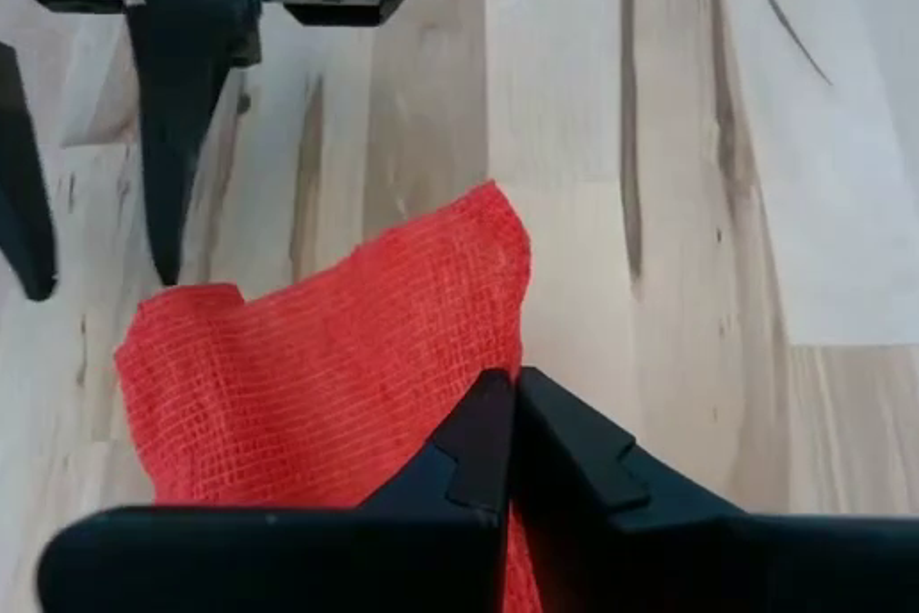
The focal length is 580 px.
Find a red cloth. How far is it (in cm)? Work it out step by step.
Pixel: (291, 389)
Edges: (134, 441), (519, 311)
Span in the image = sqrt((519 - 134)^2 + (441 - 311)^2) = 406 px
Real span: about 10.2 cm
Distance = focal length * real span / span in the image = 580 * 10.2 / 406 = 14.6 cm
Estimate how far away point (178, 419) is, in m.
0.140
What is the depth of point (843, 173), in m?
0.182
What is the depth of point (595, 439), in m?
0.074
